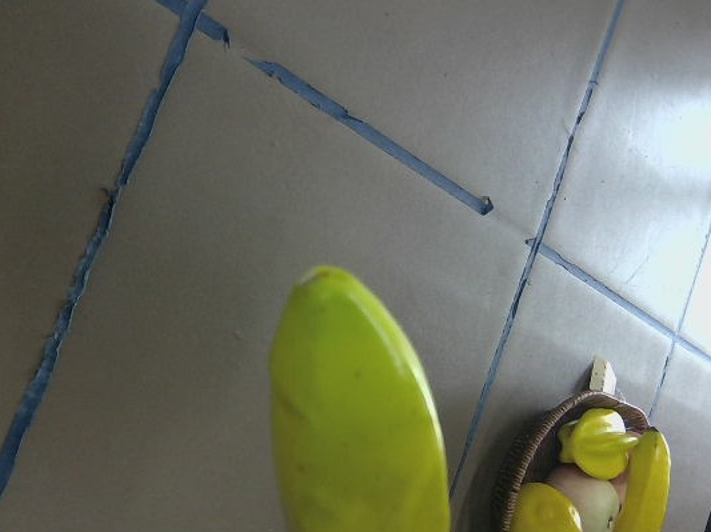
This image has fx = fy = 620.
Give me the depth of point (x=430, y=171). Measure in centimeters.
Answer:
49.3 centimeters
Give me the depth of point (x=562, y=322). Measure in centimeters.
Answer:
66.6 centimeters
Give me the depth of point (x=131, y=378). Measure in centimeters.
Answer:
36.1 centimeters
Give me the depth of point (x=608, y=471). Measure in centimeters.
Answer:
65.1 centimeters
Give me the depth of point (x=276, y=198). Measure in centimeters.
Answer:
40.3 centimeters
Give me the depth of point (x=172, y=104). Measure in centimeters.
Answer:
34.7 centimeters
